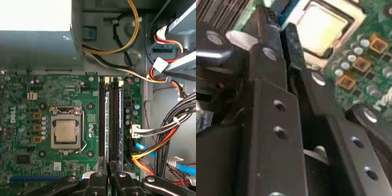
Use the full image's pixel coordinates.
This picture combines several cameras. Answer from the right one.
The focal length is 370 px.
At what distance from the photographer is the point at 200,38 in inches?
4.28

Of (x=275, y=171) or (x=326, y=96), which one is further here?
(x=326, y=96)

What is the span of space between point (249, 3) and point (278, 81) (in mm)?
145

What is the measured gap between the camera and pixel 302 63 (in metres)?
0.14

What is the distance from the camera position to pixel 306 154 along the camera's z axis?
0.10m

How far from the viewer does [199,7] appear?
234 mm

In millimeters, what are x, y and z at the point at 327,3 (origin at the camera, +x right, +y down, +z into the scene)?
(22, -64, 249)

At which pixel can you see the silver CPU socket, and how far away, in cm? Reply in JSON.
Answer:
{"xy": [324, 24], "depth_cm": 25.6}

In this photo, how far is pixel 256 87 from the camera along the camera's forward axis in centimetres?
9.8

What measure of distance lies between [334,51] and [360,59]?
2.0cm

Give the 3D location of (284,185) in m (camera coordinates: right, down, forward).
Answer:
(-0.002, 0.017, 0.074)

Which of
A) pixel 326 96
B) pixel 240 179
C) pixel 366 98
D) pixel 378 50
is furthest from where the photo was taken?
pixel 366 98

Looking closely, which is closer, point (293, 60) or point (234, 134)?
point (234, 134)

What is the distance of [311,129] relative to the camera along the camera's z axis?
0.11 meters

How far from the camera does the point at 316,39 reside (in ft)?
0.86

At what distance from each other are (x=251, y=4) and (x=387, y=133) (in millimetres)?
156

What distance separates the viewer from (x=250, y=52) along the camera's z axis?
124 mm

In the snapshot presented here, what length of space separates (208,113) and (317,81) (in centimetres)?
4.0
